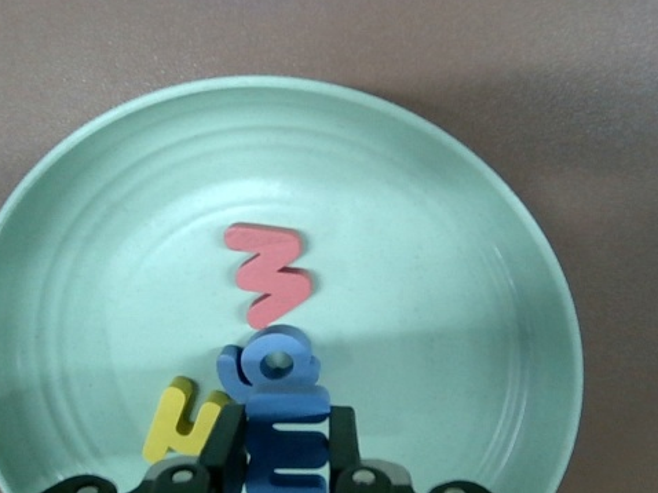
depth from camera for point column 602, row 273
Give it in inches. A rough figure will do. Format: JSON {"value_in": 7}
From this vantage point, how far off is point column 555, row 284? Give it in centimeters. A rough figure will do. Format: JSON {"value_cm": 16}
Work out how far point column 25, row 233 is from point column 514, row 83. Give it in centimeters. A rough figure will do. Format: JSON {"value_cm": 16}
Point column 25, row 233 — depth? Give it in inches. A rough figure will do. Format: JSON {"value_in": 7}
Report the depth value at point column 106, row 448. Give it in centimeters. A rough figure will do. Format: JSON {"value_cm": 20}
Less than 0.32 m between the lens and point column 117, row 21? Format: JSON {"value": true}
